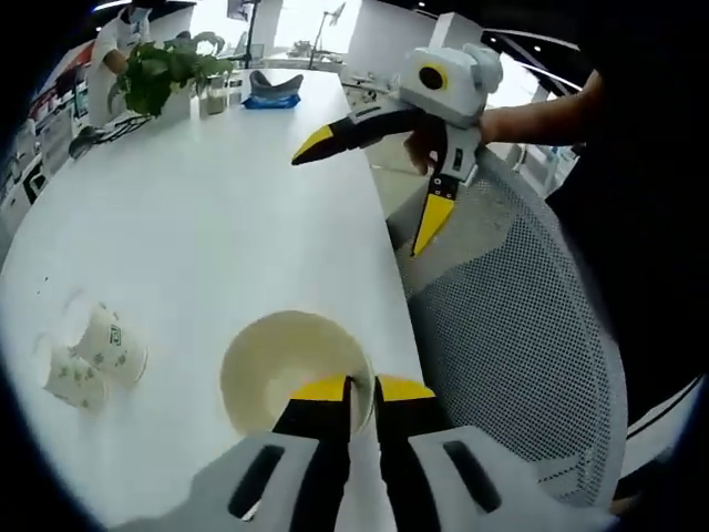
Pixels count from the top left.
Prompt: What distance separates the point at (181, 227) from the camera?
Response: Somewhere near 0.240 metres.

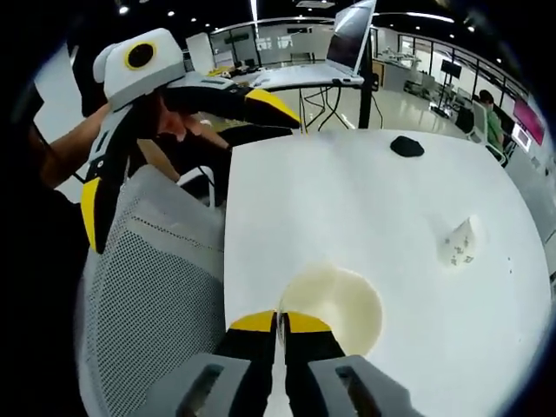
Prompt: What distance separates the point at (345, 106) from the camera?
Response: Somewhere near 2.186 metres.

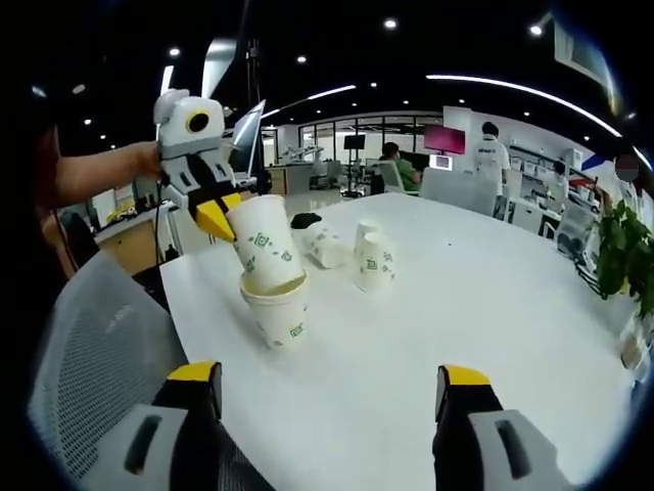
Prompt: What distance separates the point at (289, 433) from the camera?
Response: Somewhere near 0.151 metres.

